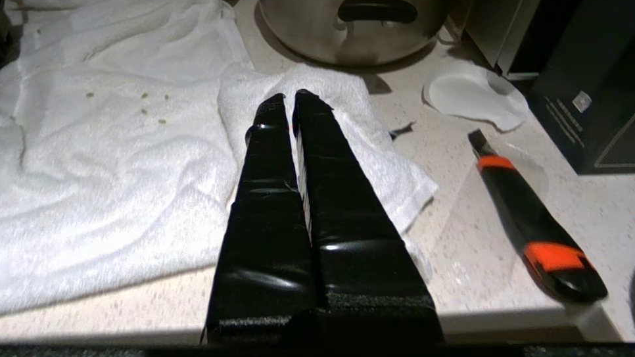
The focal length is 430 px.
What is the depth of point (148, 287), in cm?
31.4
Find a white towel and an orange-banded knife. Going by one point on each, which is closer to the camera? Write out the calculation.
White towel: at (78, 210), depth ≈ 36.0 cm
Orange-banded knife: at (563, 271), depth ≈ 29.9 cm
Comparison: 29.9 < 36.0
Closer: orange-banded knife
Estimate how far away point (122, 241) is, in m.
0.338
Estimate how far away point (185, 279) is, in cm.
31.6
